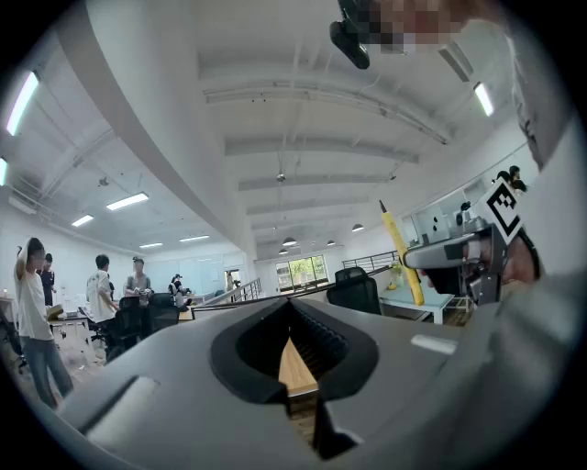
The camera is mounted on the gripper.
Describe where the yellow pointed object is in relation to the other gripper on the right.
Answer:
The yellow pointed object is held upright at the tip of the gripper on the right.
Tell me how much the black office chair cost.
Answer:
Can't tell from the photo.
Compute the depth of the spot at pixel 402,250 in camera coordinates. Measure in metres. Tell me briefly.
Answer:
It's roughly 0.17 m from the lens.
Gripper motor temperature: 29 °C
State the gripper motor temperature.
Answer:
29 °C
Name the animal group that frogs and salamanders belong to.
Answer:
Amphibians
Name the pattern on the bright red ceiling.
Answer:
The ceiling isn't red; it is white, with beams and pipes running across it.
